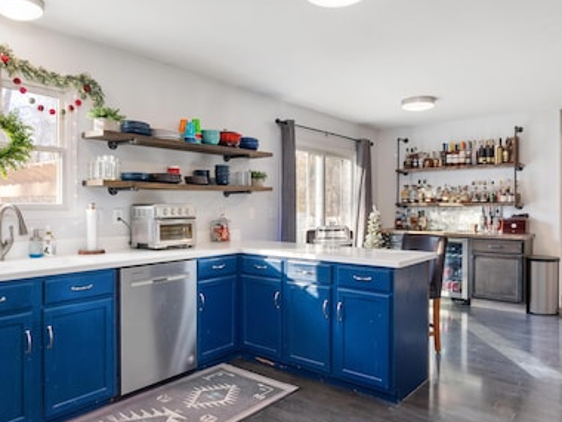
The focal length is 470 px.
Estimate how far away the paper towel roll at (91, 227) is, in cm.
339.3
